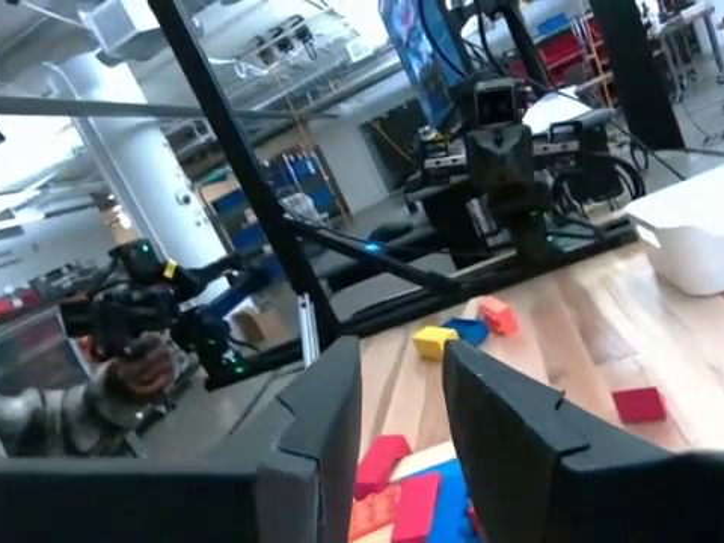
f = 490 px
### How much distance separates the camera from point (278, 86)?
The depth of point (278, 86) is 4.86m.

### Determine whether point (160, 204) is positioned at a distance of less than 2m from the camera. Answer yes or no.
No.

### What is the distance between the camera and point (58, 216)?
The estimated depth of point (58, 216) from the camera is 5.01m.

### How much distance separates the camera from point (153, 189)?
Relative to the camera, point (153, 189) sits at a depth of 3.95m.

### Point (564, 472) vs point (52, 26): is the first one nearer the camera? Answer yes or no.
Yes.

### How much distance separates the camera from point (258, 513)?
Seen from the camera, point (258, 513) lies at a depth of 0.04m.

